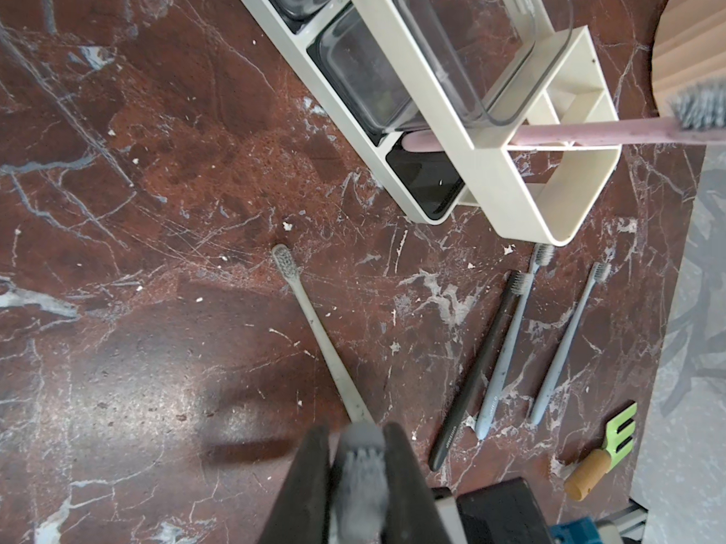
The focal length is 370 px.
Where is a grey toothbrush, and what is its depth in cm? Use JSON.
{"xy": [602, 270], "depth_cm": 42.0}
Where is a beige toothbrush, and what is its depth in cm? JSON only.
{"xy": [281, 254], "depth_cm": 22.4}
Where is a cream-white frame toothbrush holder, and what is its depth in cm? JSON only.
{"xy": [531, 212], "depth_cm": 17.8}
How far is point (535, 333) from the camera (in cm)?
38.7
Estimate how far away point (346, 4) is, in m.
0.219
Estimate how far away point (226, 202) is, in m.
0.213
